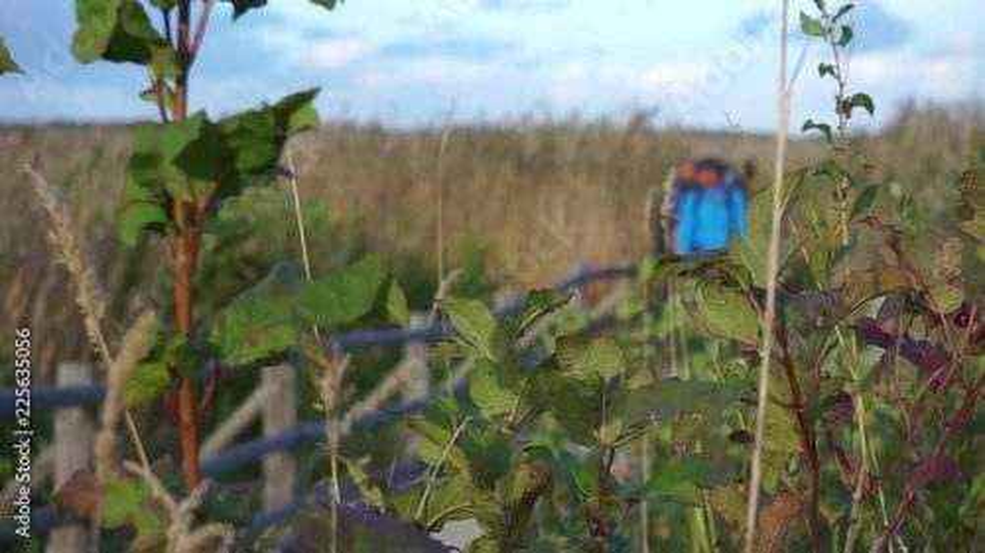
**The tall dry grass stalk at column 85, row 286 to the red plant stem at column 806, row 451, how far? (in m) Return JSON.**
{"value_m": 0.67}

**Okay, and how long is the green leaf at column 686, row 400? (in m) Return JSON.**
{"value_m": 0.11}

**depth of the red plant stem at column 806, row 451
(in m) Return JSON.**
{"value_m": 2.37}

